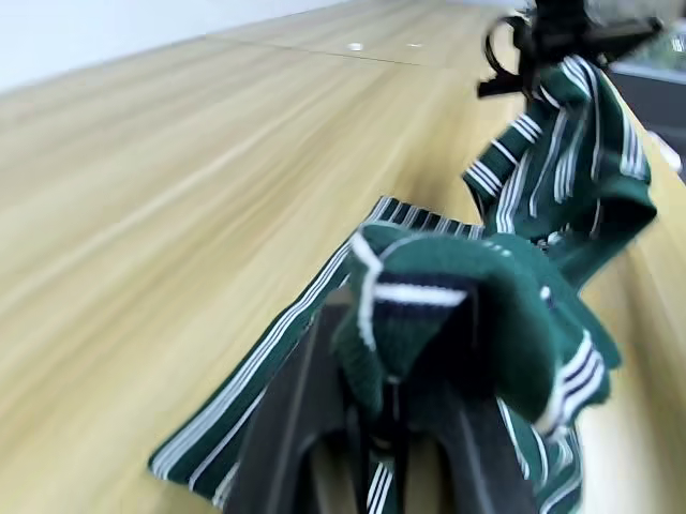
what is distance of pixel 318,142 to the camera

42.5 centimetres

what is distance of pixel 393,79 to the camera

62.2 centimetres

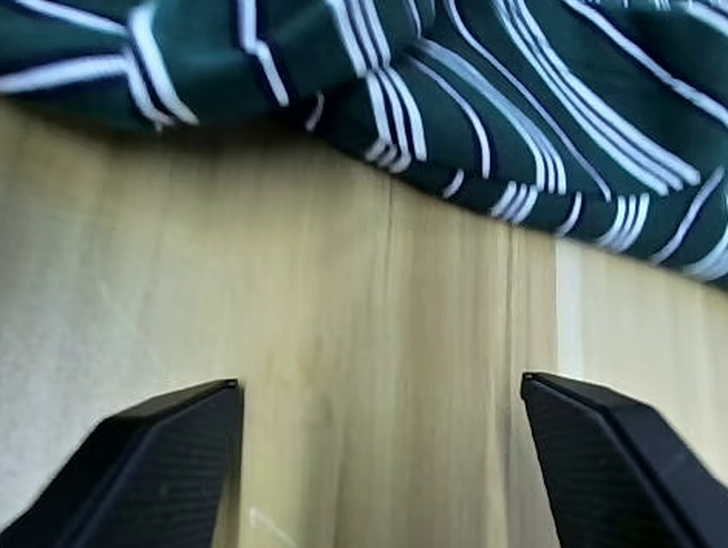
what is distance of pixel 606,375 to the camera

13.4 centimetres

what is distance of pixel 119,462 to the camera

6.3 centimetres

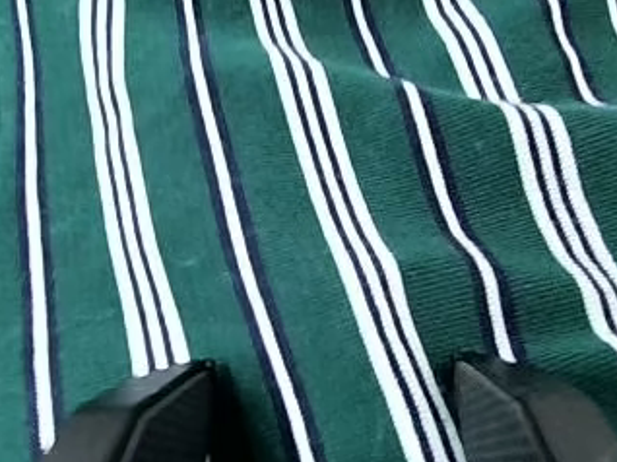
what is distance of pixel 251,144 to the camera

12.5 centimetres

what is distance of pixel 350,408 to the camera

9.5 centimetres

